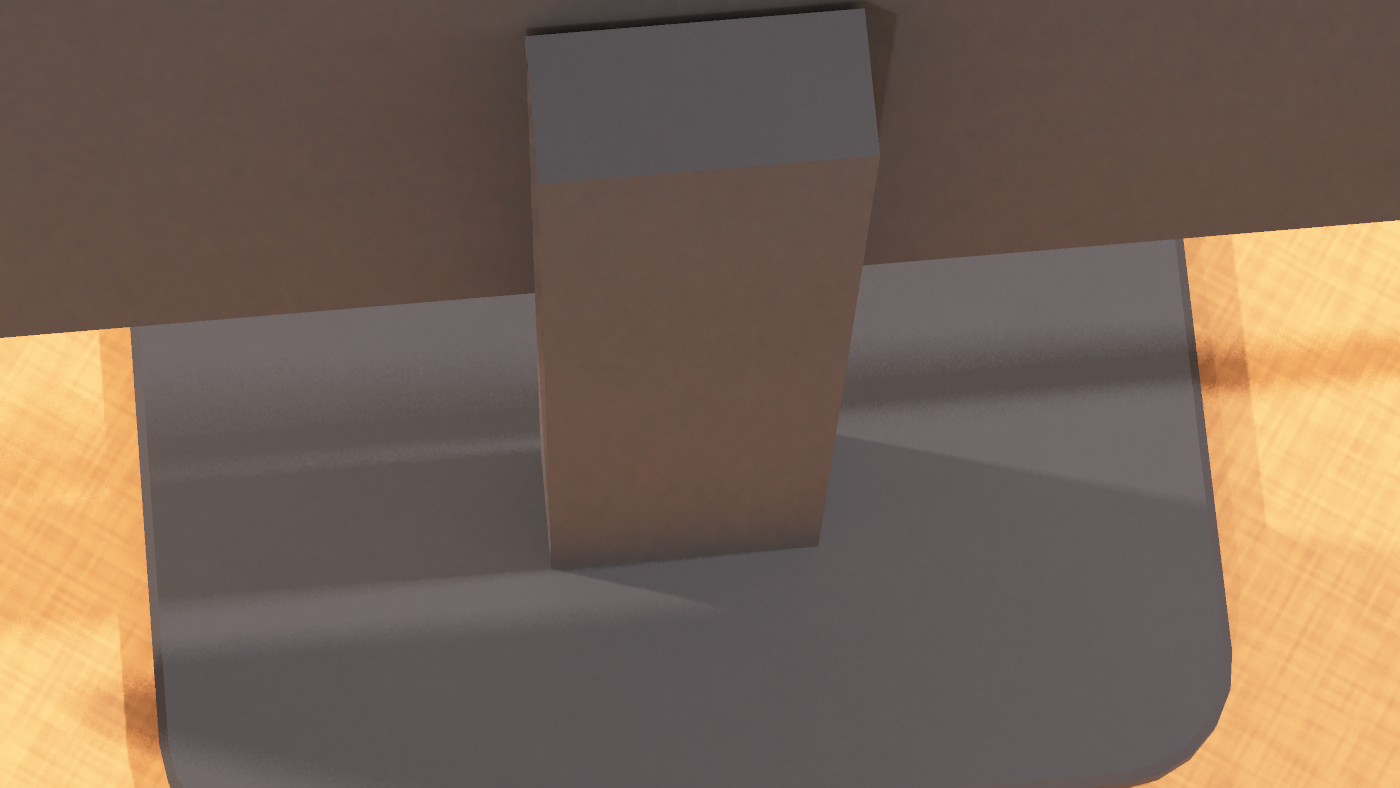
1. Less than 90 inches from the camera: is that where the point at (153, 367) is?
yes
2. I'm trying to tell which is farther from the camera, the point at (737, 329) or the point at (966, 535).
the point at (966, 535)
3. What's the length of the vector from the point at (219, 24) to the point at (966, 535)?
12.4 inches
